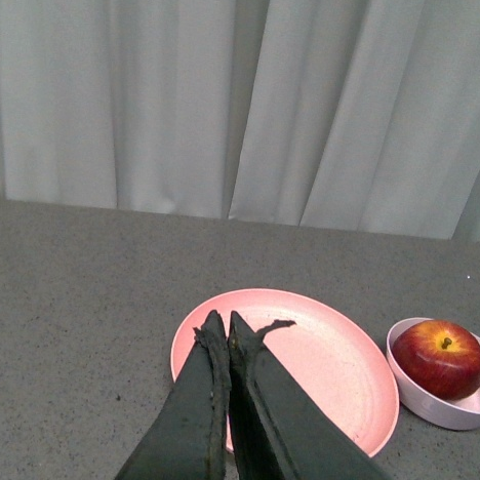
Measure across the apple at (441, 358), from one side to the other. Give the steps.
True size ~ 7.4 cm
Edges: (417, 383), (468, 332)
Apparent size = sqrt((468 - 417)**2 + (383 - 332)**2) = 72 px
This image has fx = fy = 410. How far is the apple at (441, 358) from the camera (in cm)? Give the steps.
Distance = focal length * true size / apparent size = 410 * 7.4 / 72 = 42.1 cm
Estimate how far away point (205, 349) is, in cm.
8.2
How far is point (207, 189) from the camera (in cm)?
70.3
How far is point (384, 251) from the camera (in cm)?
67.0
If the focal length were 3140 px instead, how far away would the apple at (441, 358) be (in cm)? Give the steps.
Distance = focal length * true size / apparent size = 3140 * 7.4 / 72 = 322.7 cm
